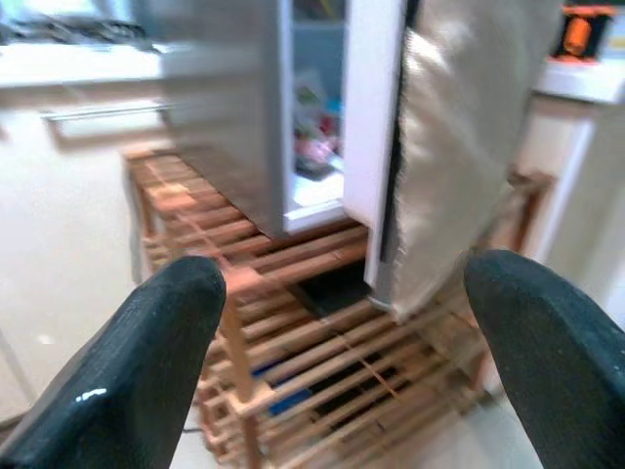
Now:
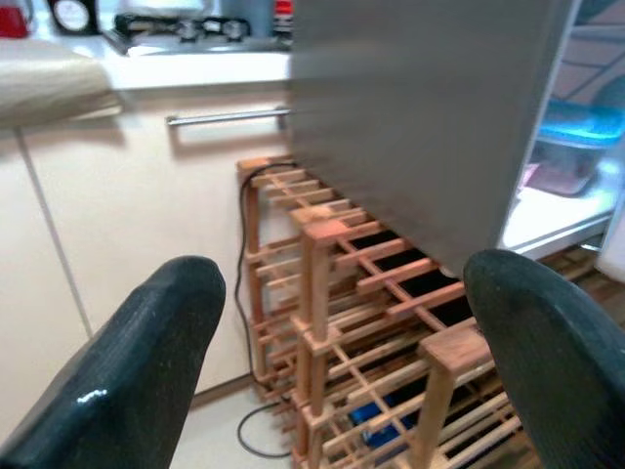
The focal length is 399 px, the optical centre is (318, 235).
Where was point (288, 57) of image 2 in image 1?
[160, 58]
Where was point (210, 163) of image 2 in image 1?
[96, 155]
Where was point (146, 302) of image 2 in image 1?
on the gripper
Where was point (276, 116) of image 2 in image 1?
[156, 111]
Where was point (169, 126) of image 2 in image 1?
[49, 121]
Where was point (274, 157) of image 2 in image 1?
[160, 148]
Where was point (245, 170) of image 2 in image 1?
[129, 160]
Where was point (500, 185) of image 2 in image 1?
[271, 151]
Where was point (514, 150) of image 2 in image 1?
[273, 122]
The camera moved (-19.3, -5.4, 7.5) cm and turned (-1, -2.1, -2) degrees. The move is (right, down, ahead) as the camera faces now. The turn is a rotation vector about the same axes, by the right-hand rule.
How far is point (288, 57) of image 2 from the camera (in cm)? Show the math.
Match in image 1: (160, 58)
Lens distortion: small
Without the rotation = (160, 58) rotated by (1, 2.1, 2) degrees = (182, 47)
Disparity in x = 182 - 288 = -106 px
Pixels from centre = 182 - 318 = -136 px
Depth = (focal length · move right - pixels from centre · move ahead) / disparity = (399 · (-19.3) - (-136) · 7.5) / (-106) = (-7700.7 - (-1020)) / (-106) = -6680.7 / (-106) = 63.0 cm
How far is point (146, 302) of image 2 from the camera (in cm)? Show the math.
Match in image 1: it moves with the camera, so can't triangulate
Depth by eye ≈ 7.1 cm
